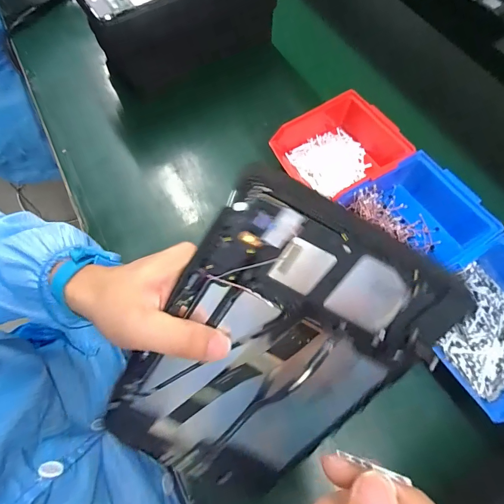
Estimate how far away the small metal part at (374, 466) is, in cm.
16.9
